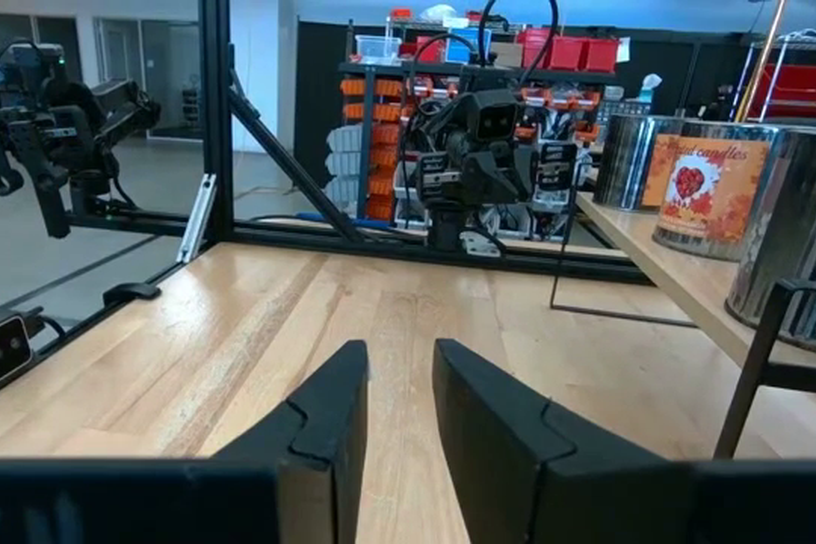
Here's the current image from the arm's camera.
Which way must you shift to be aligned with the tin can at pixel (714, 163): left or right? Format: JSON
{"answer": "right"}
If the gripper moves 9 cm in the direction it points, is it still short of the tin can at pixel (714, 163), or not? Format: JSON
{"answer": true}
